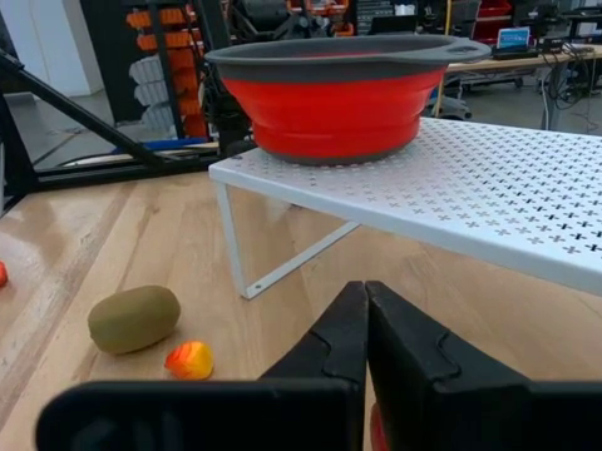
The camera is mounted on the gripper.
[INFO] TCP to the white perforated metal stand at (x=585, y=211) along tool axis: 0.114 m
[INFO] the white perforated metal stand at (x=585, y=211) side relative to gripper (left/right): right
